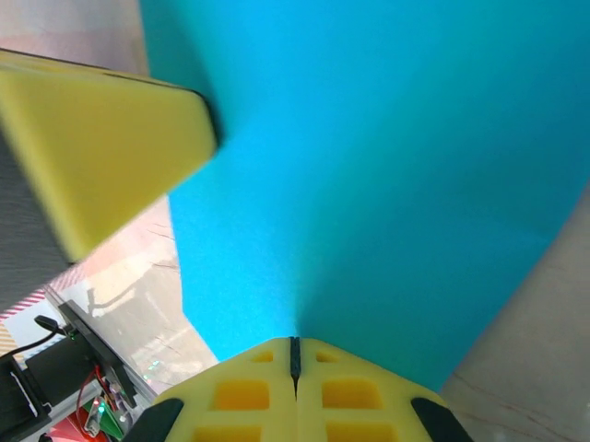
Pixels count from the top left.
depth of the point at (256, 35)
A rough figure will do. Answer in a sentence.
From the viewpoint of this photo, the point at (256, 35) is 7 centimeters away.
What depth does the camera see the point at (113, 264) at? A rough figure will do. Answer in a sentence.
The camera is separated from the point at (113, 264) by 21 centimeters.
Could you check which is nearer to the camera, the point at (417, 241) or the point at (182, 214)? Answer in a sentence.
In this photo, of the point at (417, 241) and the point at (182, 214), the one closer to the camera is the point at (417, 241).
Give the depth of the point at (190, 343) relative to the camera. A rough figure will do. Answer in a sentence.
The scene depth at the point at (190, 343) is 18 centimeters.
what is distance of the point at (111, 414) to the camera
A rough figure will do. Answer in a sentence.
Relative to the camera, the point at (111, 414) sits at a depth of 46 centimeters.
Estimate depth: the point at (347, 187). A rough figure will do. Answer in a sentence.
The point at (347, 187) appears at a camera distance of 7 centimeters.
